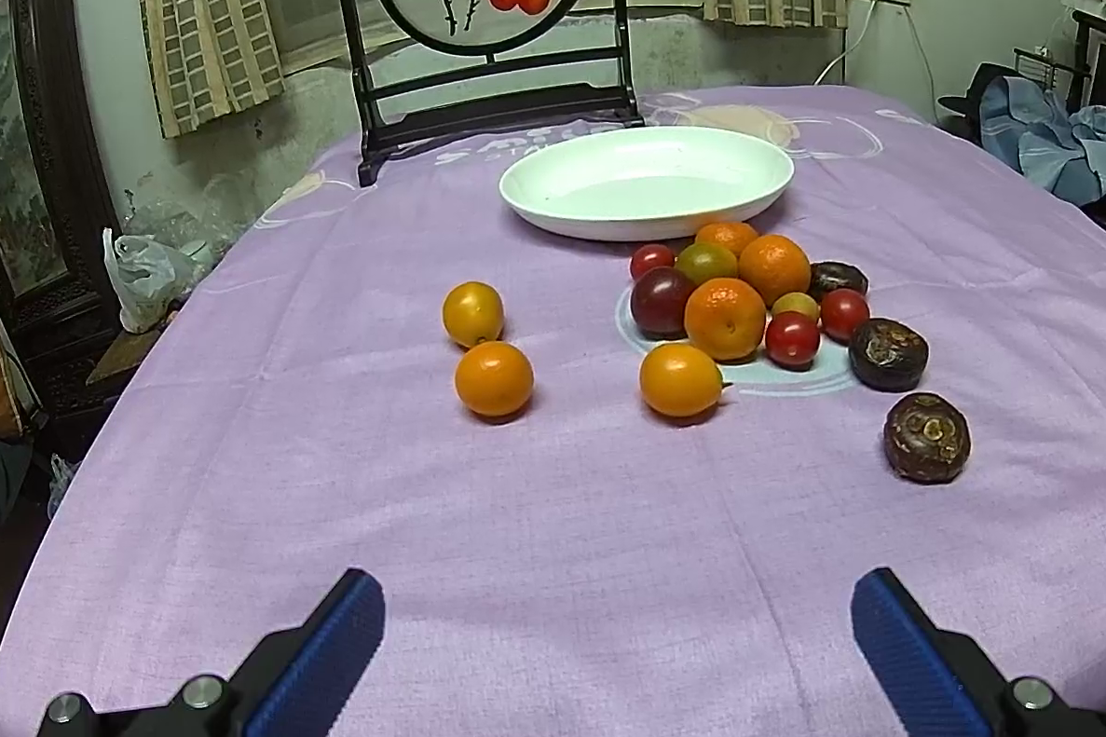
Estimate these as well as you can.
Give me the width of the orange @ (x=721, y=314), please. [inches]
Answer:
1.7 in
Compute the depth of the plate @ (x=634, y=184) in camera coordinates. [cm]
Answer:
50.9 cm
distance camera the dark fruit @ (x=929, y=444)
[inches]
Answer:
8.9 in
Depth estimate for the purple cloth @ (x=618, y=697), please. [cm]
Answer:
16.4 cm
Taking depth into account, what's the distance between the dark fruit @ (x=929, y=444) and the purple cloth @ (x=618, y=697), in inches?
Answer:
6.6 in
